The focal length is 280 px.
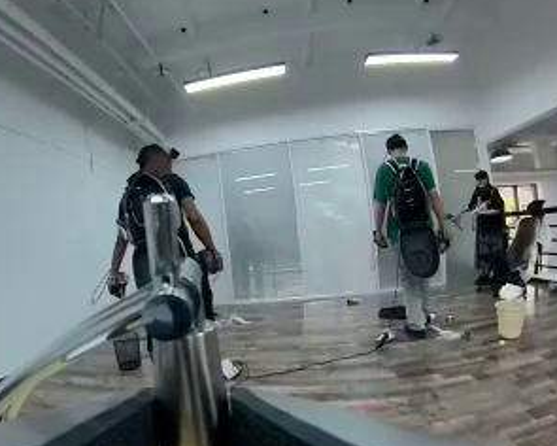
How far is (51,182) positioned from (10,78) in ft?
3.836

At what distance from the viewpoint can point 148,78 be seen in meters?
3.835

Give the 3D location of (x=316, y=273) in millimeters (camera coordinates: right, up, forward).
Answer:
(575, -735, 4319)

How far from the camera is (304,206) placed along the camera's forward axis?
4.413 m

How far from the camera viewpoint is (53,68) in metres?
1.993

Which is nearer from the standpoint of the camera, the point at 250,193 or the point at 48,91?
the point at 48,91

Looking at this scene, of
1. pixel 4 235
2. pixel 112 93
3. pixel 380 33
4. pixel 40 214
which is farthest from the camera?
pixel 380 33

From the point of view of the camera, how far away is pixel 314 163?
447.8 centimetres

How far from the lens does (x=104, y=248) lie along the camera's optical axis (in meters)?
3.134

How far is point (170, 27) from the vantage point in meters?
3.196

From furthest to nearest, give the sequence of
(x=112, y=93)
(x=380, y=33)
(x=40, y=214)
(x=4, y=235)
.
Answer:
1. (x=380, y=33)
2. (x=112, y=93)
3. (x=40, y=214)
4. (x=4, y=235)

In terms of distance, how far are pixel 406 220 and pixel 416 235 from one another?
15.0cm

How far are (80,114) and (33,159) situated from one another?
3.860 ft

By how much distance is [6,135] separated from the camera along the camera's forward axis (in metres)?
1.768

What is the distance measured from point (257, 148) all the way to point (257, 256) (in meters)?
1.684

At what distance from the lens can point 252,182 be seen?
14.604ft

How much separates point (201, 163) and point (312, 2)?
9.160 feet

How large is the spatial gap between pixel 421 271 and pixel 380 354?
76.5 cm

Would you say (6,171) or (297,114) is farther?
(297,114)

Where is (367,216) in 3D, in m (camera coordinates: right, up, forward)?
(1.323, 0.106, 4.389)

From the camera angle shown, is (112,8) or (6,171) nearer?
(6,171)

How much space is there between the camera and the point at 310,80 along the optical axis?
179.42 inches

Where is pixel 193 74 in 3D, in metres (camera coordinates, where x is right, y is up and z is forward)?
(-1.210, 2.362, 4.113)
